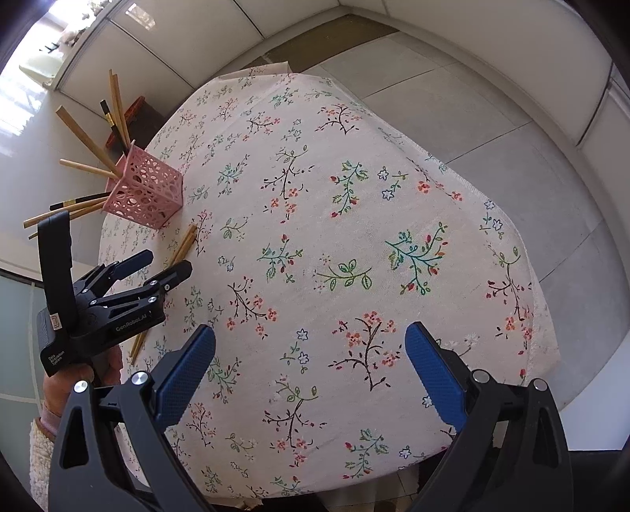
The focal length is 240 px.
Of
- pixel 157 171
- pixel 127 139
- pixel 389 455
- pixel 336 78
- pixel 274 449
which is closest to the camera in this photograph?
pixel 389 455

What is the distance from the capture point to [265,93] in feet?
0.93

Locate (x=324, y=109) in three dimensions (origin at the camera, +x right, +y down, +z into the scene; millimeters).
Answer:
(15, -162, 226)

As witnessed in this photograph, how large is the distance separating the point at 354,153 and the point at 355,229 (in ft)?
0.24

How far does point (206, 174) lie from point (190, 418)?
0.30 metres

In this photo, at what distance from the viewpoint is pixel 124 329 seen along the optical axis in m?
0.13

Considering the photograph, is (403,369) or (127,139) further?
(127,139)

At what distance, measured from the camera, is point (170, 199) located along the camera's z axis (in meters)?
0.27

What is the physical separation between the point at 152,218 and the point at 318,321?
0.27 m

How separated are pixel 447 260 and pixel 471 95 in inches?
23.10

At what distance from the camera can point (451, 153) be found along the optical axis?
413 millimetres

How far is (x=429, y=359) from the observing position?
0.280ft

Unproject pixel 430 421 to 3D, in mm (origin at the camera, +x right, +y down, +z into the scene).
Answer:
(83, 112, 126)

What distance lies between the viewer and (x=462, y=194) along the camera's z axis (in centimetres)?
17.5

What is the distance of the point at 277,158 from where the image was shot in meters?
0.23

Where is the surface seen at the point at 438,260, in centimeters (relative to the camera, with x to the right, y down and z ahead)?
(8.8, 0.0, 15.1)

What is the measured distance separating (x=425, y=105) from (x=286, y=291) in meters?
0.57

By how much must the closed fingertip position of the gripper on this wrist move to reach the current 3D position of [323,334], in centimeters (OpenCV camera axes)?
(0.8, 1.8, 4.5)

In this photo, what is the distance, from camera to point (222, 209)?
0.821ft

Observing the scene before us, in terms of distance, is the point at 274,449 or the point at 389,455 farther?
the point at 274,449

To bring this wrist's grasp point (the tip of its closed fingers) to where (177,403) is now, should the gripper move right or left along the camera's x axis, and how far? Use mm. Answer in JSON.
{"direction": "left", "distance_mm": 50}

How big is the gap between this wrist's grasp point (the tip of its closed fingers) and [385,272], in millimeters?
69

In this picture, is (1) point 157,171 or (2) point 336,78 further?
(2) point 336,78

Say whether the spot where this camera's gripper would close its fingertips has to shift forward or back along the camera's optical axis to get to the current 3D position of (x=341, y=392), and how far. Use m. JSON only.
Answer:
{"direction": "forward", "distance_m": 0.028}

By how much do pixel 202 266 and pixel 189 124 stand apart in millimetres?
287

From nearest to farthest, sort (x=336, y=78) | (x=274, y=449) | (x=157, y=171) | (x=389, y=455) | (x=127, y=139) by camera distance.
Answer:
(x=389, y=455) < (x=274, y=449) < (x=127, y=139) < (x=157, y=171) < (x=336, y=78)

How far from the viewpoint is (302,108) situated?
0.24 m
